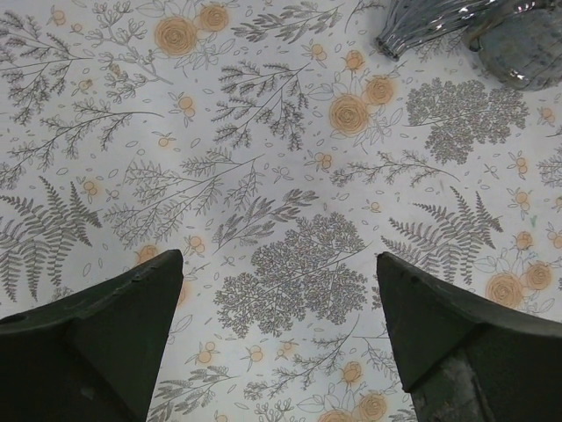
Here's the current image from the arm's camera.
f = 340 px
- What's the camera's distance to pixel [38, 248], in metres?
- I'd say 0.305 m.
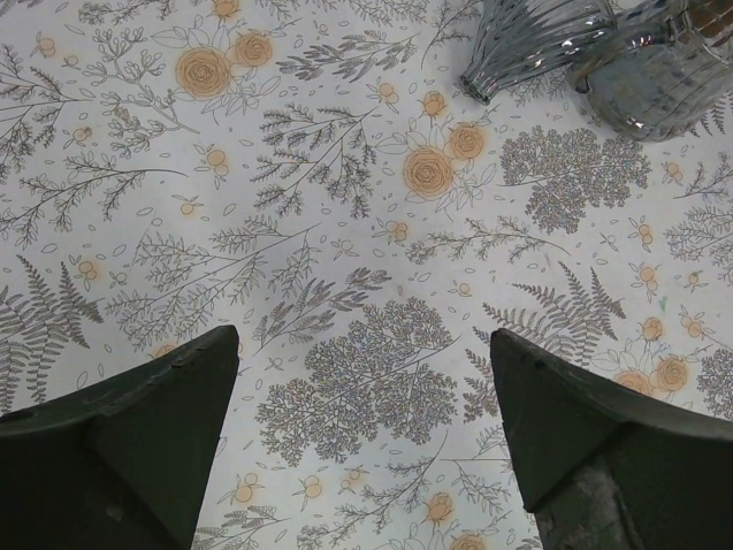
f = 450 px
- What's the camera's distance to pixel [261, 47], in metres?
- I'd say 0.337 m.
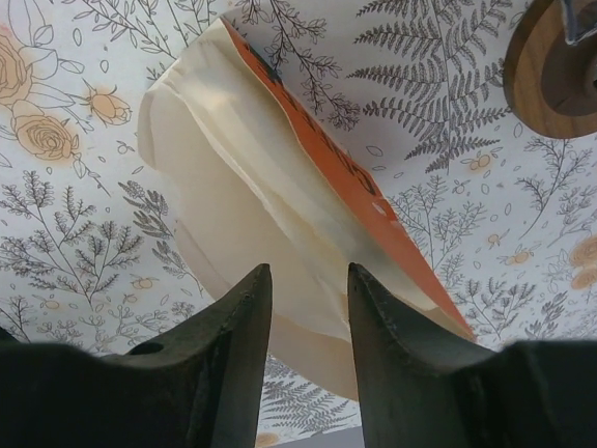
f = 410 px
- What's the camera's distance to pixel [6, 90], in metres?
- I'd say 0.197 m.
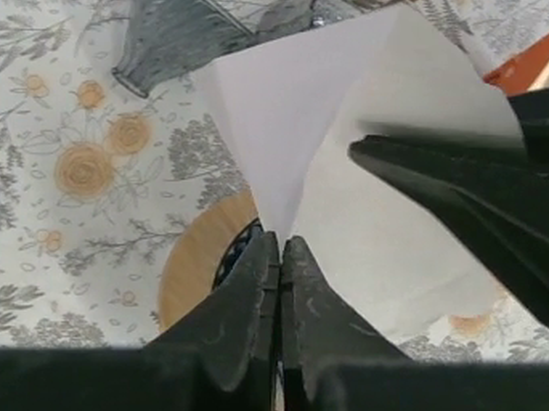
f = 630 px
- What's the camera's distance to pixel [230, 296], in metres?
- I'd say 0.103 m.
